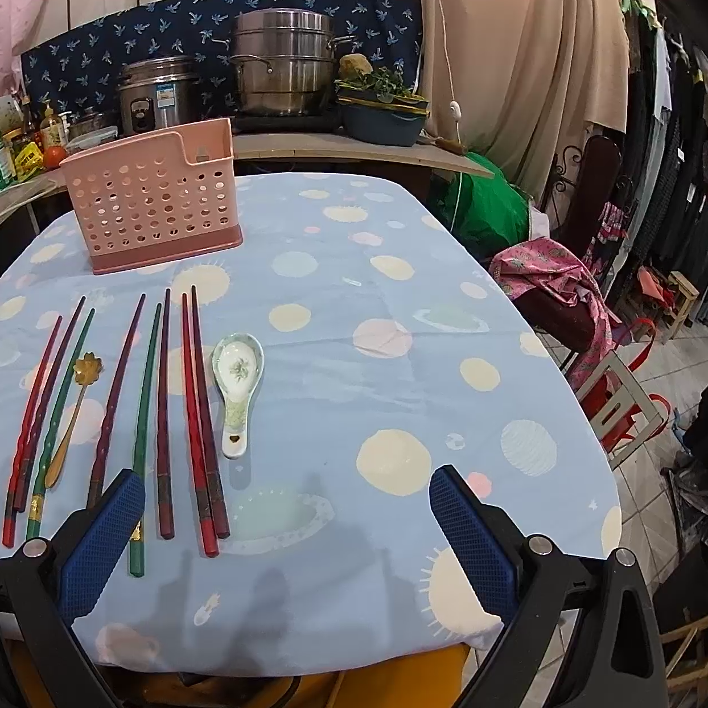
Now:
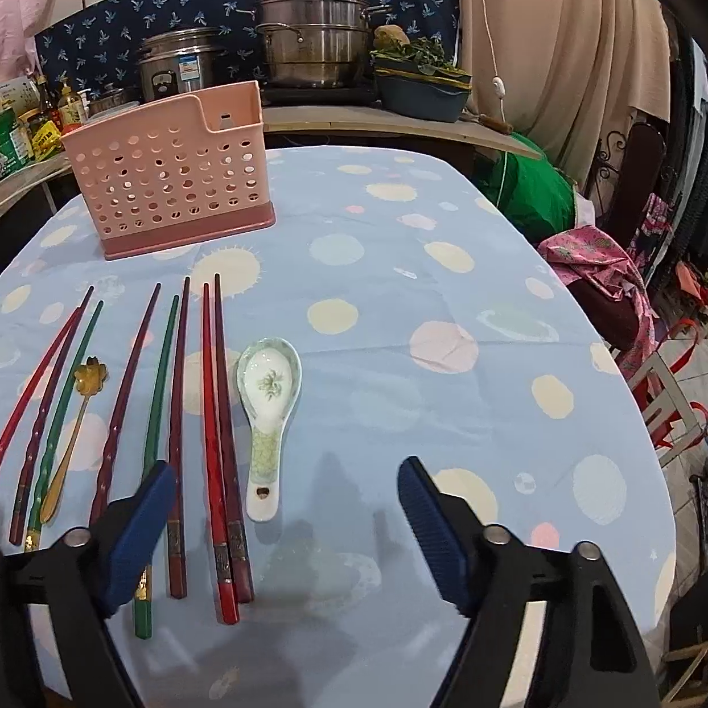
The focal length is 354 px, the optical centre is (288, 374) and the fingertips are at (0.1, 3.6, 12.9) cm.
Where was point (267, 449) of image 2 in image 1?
[237, 413]
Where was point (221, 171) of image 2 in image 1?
[197, 198]
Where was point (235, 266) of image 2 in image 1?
[208, 279]
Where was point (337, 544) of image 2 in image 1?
[297, 487]
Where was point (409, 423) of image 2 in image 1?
[352, 396]
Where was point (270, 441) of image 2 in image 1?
[239, 406]
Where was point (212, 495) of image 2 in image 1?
[194, 453]
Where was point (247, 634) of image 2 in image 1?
[225, 564]
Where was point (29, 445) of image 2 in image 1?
[33, 426]
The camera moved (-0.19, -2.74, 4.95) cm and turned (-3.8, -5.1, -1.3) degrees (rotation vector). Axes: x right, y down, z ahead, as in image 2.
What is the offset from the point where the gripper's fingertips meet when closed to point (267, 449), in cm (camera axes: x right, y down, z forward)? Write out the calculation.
Match in image 1: (237, 413)
Lens distortion: small
Corrected for the turn = (237, 413) rotated by (3.8, 5.1, 1.3) degrees = (268, 388)
Shift in y = 388 - 449 = -61 px
Pixels from centre = 388 - 374 = 14 px
Depth = (focal length * move down - pixels from centre * move ahead) / shift = (354 * (-2.74) - 14 * 4.95) / (-61) = (-969.96 - 69.3) / (-61) = -1039.26 / (-61) = 17.0 cm
Right of the camera = (x - centre x) * depth / focal length = (267 - 288) * 17.0 / 354 = -1.0 cm
Down from the camera = (y - centre y) * depth / focal length = (449 - 374) * 17.0 / 354 = 3.6 cm
From the fingertips = (right, down, depth) - fingertips = (-1.0, 3.6, 17.0) - (0.1, 3.6, 12.9) = (-1.1, 0.0, 4.1) cm
Is that point where the fingertips would close? no
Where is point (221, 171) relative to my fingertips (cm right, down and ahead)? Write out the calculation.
Match in image 1: (197, 198)
Lens distortion: too large to triangulate
Depth: about 27.5 cm
Right of the camera: about -6.0 cm
Down from the camera: about -18.2 cm
From the fingertips = (right, down, depth) - fingertips = (-6.0, -18.2, 27.5) - (0.1, 3.6, 12.9) = (-6.1, -21.8, 14.6) cm
Is that point where the fingertips would close? no
